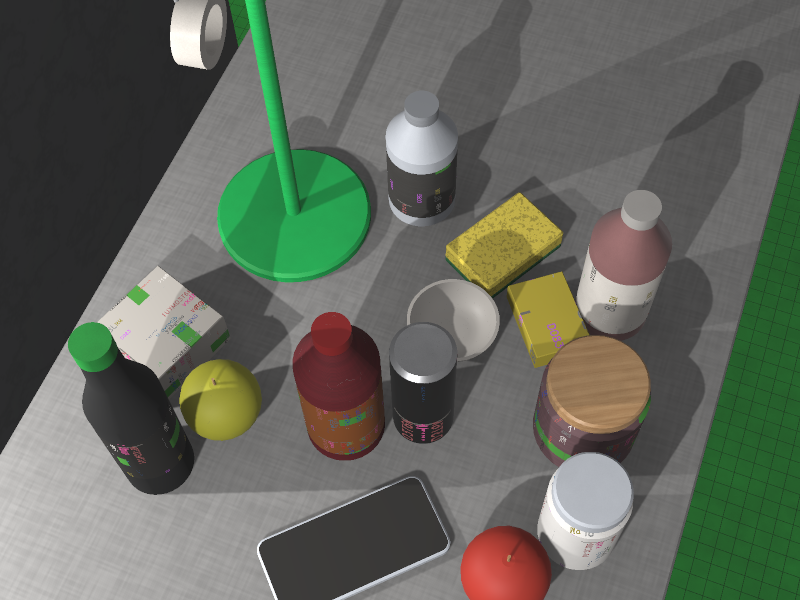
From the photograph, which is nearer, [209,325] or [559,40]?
[209,325]

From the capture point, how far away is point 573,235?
1072 mm

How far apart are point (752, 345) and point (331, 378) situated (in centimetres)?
109.4

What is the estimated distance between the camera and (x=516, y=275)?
103.8 centimetres

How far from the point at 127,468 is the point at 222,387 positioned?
100 mm

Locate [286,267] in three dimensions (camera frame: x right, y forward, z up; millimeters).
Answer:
(-105, 1044, 30)

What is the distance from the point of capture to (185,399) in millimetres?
939

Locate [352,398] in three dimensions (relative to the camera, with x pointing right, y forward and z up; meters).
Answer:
(-0.036, 0.858, -0.075)

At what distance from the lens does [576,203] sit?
1.089 meters

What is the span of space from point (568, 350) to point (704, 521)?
2.741ft

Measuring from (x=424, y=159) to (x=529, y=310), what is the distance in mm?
164

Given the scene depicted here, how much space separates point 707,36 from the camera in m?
1.187

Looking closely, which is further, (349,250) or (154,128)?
(154,128)

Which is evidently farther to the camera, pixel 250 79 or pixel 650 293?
pixel 250 79

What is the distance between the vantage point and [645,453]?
37.98 inches

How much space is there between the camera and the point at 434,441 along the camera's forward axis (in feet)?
3.175

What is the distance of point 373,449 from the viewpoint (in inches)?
38.23
